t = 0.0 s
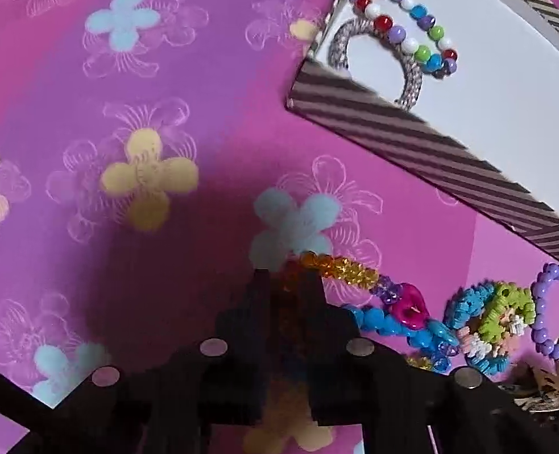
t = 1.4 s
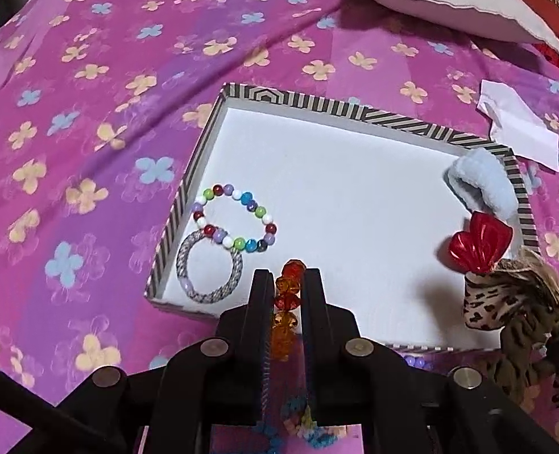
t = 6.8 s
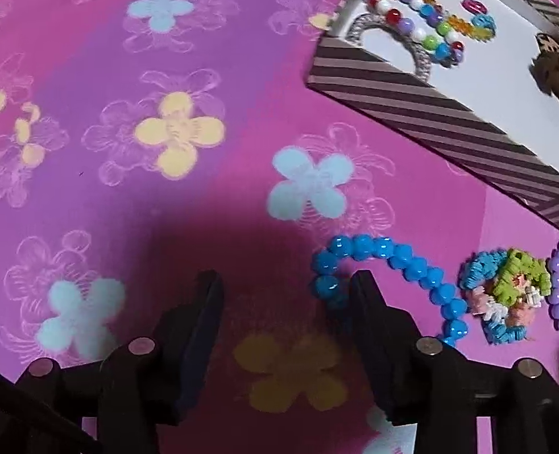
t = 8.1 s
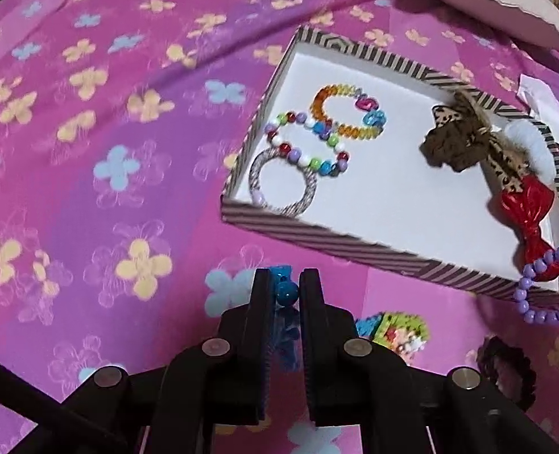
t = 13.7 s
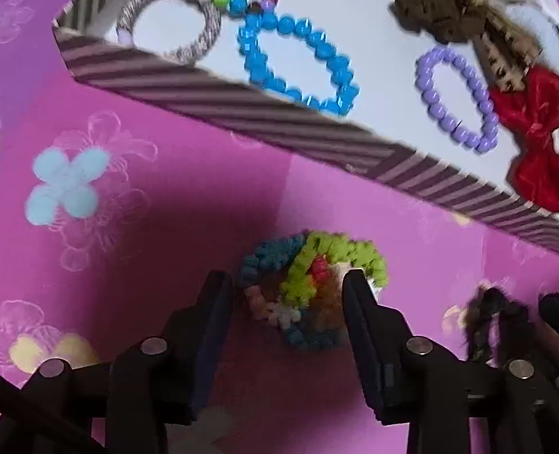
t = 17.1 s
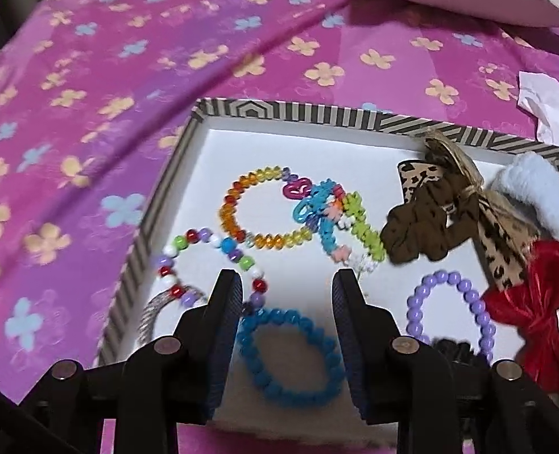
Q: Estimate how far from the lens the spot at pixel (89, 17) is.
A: Roughly 43.8 centimetres.
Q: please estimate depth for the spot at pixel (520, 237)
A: Around 18.9 centimetres.
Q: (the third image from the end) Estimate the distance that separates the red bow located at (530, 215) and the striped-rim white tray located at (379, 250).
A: Roughly 18.2 centimetres in a straight line.
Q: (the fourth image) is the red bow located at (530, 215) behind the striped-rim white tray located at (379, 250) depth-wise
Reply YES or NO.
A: YES
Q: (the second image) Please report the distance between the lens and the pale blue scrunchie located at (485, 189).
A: Around 29.6 centimetres.
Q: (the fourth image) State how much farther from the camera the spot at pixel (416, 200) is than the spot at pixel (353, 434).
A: Close to 8.9 centimetres.
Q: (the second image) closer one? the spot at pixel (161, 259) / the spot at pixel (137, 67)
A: The spot at pixel (161, 259) is nearer the lens.
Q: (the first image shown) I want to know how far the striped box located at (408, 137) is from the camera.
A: 13.2 centimetres or so.
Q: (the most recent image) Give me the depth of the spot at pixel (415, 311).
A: About 20.6 centimetres from the camera.
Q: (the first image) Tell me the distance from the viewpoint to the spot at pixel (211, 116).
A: About 14.3 centimetres.
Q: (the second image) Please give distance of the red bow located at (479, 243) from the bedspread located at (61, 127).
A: Approximately 45.4 centimetres.
